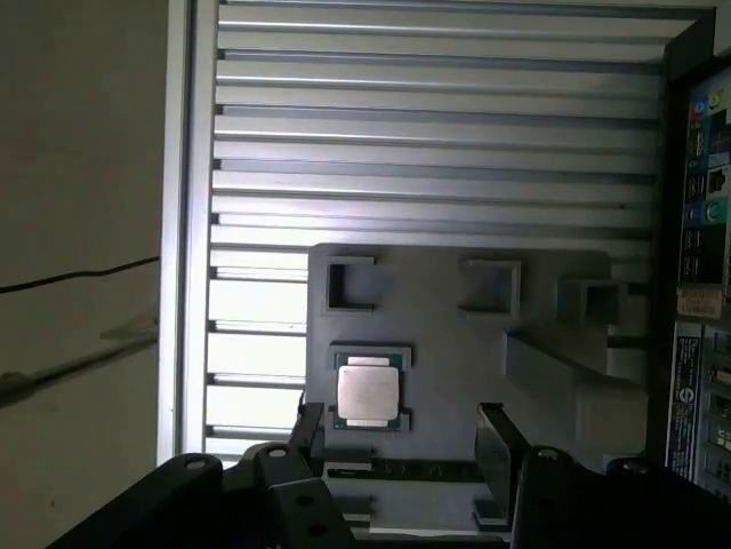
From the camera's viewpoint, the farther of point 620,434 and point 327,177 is point 327,177.
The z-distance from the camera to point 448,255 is thirteen inches.
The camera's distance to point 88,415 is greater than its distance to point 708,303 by thirty-six inches.
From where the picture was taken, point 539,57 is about thirteen inches away.
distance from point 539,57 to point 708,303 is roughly eight inches
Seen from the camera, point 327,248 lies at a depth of thirteen inches.
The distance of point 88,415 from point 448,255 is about forty-nine inches.
